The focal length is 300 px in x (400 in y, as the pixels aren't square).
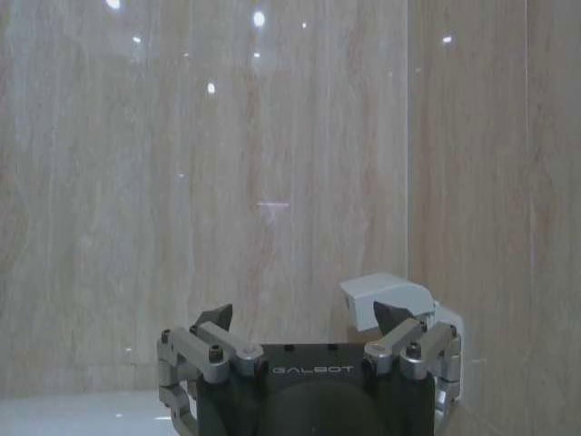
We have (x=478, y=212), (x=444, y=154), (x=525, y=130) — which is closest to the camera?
(x=525, y=130)

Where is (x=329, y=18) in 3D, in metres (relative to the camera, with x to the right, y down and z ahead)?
(0.061, -0.269, 0.499)

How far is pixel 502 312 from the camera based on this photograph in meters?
0.339

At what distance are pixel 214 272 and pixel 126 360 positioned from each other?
15.2 cm

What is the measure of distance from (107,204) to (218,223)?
0.532 feet

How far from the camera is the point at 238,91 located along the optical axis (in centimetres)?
46.9

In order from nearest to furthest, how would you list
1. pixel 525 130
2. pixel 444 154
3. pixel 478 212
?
pixel 525 130, pixel 478 212, pixel 444 154

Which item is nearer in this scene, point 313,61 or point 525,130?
point 525,130

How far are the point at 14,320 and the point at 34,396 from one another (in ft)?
0.272

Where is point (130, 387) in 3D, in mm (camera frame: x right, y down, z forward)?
(-232, 168, 416)

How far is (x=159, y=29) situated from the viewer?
0.467 meters

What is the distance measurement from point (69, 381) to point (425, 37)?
683 millimetres

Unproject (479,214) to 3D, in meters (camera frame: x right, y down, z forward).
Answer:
(0.240, -0.014, 0.379)

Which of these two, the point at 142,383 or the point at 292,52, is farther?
the point at 292,52

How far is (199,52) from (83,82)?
17.8 cm

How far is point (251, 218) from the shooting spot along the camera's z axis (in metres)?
0.449

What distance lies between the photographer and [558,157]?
27.9cm

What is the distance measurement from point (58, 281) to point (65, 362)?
0.085 m

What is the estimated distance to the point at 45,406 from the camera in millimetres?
381

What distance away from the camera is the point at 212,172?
45.1cm

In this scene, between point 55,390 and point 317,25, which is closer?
point 55,390

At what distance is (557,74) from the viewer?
281 millimetres

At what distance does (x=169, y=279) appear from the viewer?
1.402ft
